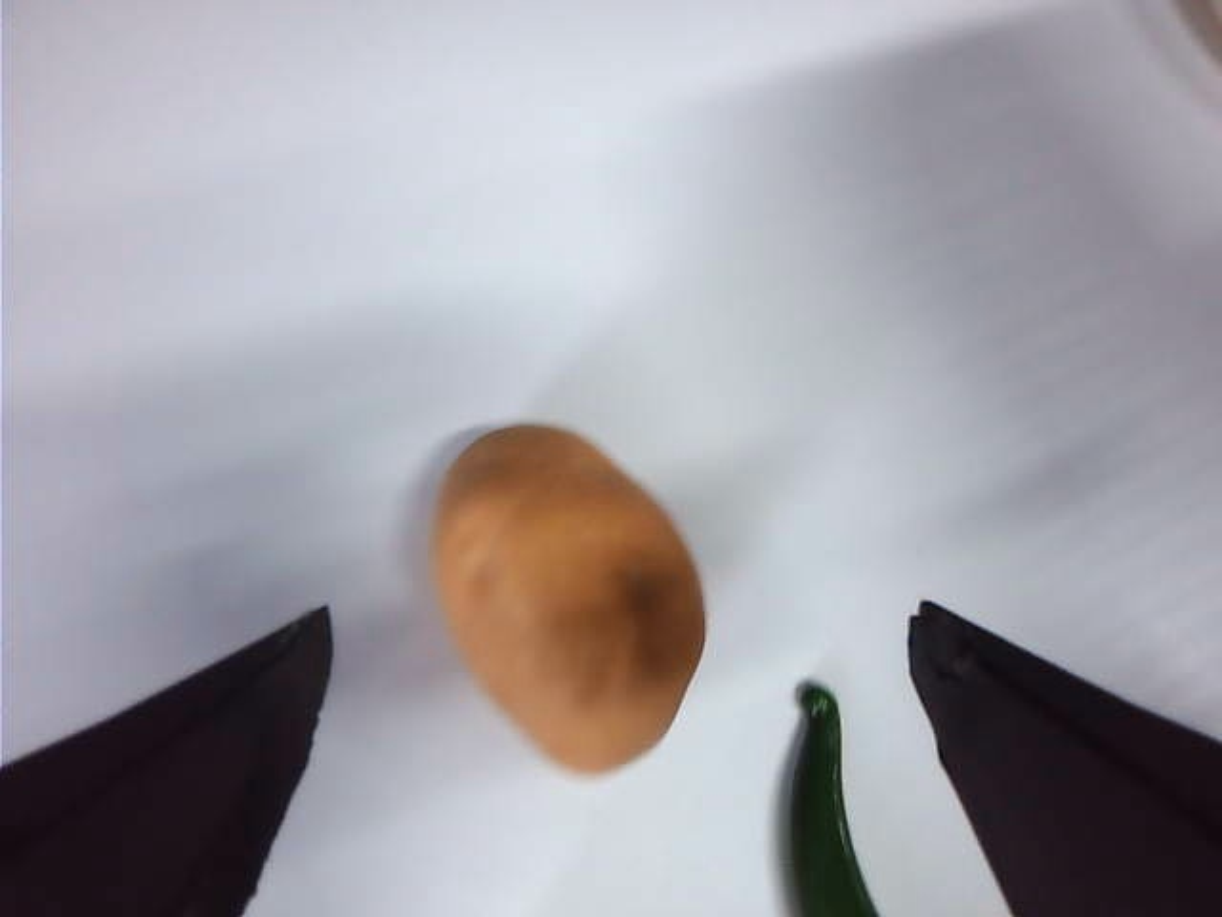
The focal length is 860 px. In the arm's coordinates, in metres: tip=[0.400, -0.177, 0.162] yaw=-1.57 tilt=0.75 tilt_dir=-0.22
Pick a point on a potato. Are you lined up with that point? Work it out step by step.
Potato: pixel (569, 595)
Spot straight below the gripper: (561, 689)
Offset right in the picture ≈ 0.000 m
Offset up in the picture ≈ 0.021 m
Picture right, in the arm's axes = (cos(yaw), sin(yaw)) = (cos(-1.57), sin(-1.57)) = (0.001, -1.000)
Picture up, in the arm's axes = (-sin(yaw), cos(yaw)) = (1.000, 0.001)
Move = offset right × picture right + offset up × picture up = 0.000 × (0.001, -1.000) + 0.021 × (1.000, 0.001) = (0.021, 0.000) m
New position = tip + move = (0.400, -0.177) + (0.021, 0.000) = (0.421, -0.177) m
Length of the move = √(0.021² + 0.000²) = 0.021 m
Lined up (within 0.02 m)? 0.021 ≥ 0.02, so no
